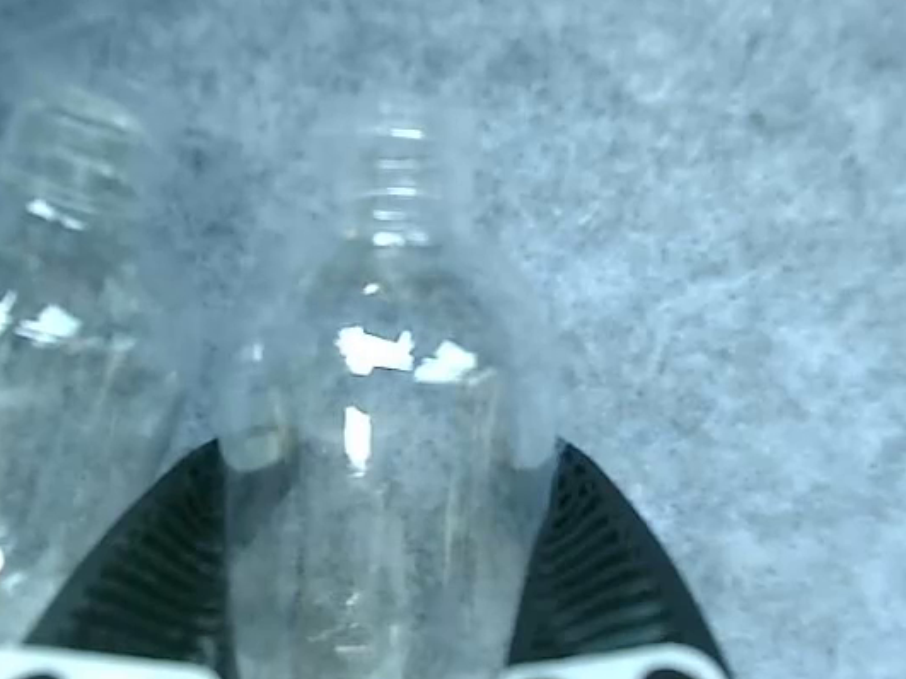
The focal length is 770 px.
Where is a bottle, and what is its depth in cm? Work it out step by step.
Position in the image: (388, 442)
Edge pixels: (231, 398), (531, 398)
Apparent size = 531 - 231 = 300 px
Physical size ≈ 4.3 cm
Depth = focal length · physical size / apparent size = 770 · 4.3 / 300 = 11.0 cm
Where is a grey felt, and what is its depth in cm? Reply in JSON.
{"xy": [698, 65], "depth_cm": 10.0}
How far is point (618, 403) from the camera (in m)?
0.115
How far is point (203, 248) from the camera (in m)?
0.109
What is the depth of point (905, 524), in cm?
12.0
